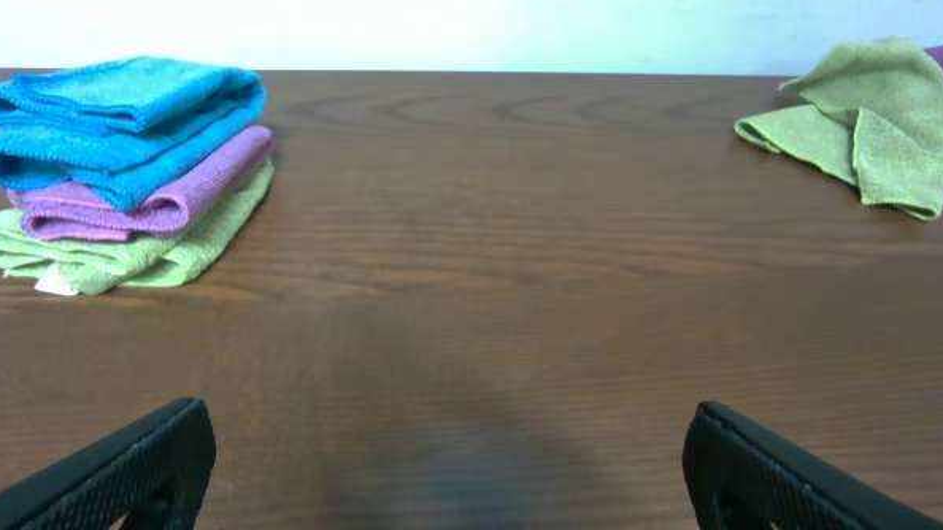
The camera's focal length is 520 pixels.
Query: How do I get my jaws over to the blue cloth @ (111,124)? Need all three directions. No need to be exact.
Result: left by 185 millimetres, up by 8 millimetres and forward by 213 millimetres
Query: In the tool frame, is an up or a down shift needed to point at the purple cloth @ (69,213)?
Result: down
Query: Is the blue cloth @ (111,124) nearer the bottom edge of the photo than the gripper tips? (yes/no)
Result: no
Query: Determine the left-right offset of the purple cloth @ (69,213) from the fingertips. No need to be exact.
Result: left by 206 millimetres
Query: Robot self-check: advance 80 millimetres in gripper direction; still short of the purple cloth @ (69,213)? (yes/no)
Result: yes
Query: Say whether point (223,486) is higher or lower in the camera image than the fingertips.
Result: lower
